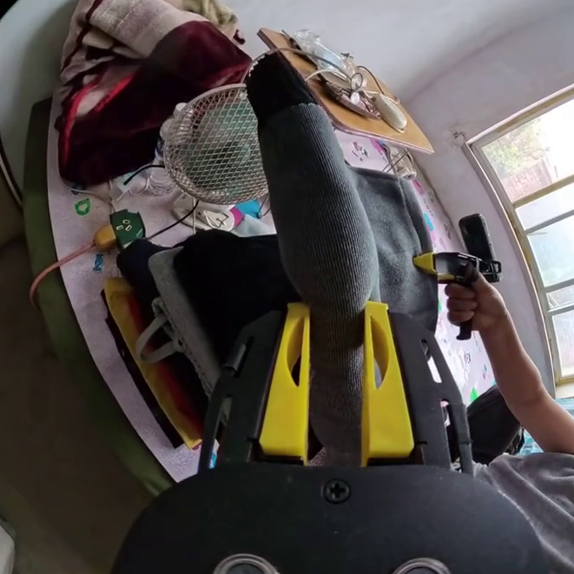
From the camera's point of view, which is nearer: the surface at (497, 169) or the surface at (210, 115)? The surface at (210, 115) is nearer.
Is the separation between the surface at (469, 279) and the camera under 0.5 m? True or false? true
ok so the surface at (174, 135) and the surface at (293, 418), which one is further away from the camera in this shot That would be the surface at (174, 135).
